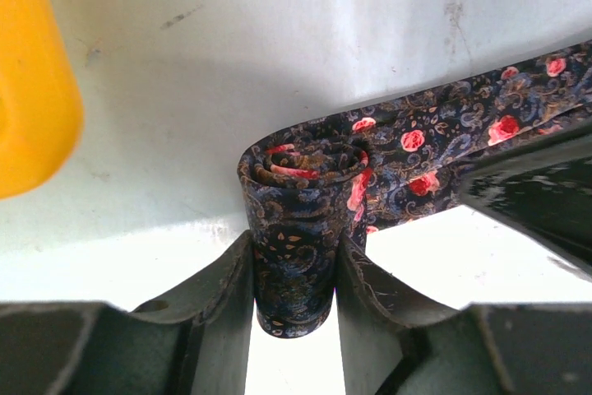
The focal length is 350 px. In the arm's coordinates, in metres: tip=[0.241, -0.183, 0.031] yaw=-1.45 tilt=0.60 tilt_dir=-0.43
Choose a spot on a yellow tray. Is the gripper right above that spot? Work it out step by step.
Yellow tray: pixel (16, 95)
Where the gripper would land: (296, 240)
Gap right in the image ~ -0.071 m
Gap up in the image ~ 0.065 m
Image right, in the arm's axes = (cos(yaw), sin(yaw)) = (cos(-1.45), sin(-1.45)) = (0.121, -0.993)
Image up, in the arm's axes = (-sin(yaw), cos(yaw)) = (0.993, 0.121)
Move = gap right * image right + gap up * image up = -0.071 * (0.121, -0.993) + 0.065 * (0.993, 0.121) = (0.056, 0.078) m
New position = tip + move = (0.241, -0.183) + (0.056, 0.078) = (0.297, -0.105) m
Length of the move = sqrt(0.056**2 + 0.078**2) = 0.096 m
Lined up (within 0.02 m)? 0.096 >= 0.02, so no
